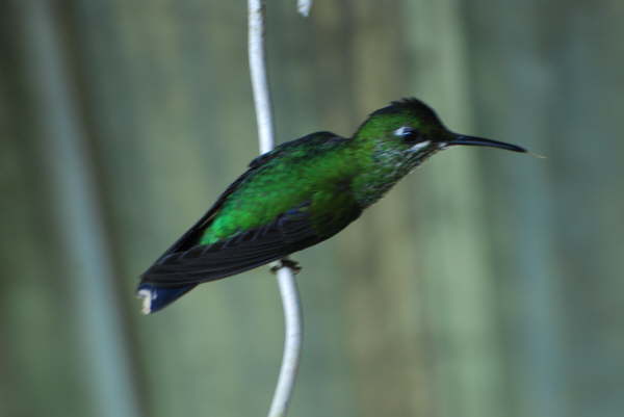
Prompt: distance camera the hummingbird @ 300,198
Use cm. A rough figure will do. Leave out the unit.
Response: 31

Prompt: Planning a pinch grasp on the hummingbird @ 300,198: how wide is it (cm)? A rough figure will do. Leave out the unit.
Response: 3

